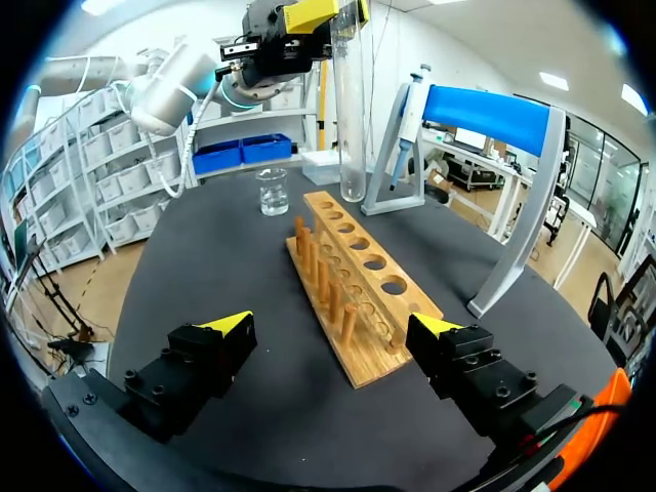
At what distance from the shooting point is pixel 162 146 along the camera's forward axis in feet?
4.997

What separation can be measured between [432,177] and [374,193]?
6.342ft

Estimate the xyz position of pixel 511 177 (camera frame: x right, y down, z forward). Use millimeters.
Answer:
(1372, -469, 1174)

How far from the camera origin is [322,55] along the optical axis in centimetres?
16.8

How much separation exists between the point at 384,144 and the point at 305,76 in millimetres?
1992

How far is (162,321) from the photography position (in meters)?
0.206

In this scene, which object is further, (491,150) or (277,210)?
(491,150)

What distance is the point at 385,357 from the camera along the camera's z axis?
180mm

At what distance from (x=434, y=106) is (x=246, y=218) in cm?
40.8

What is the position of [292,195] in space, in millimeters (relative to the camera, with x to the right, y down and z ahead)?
(-97, -108, 518)

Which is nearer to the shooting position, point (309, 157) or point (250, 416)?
point (250, 416)

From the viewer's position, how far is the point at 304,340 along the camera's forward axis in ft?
0.693

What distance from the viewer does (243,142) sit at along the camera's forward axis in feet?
6.167

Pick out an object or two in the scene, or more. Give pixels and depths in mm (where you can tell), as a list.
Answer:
- small glass beaker (272,191)
- rack (359,269): 182 mm
- held tube (349,114)

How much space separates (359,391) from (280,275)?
0.186m

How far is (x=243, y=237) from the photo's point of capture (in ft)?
1.209

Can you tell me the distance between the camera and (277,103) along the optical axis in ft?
4.810

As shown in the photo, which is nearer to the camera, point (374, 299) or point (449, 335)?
point (449, 335)
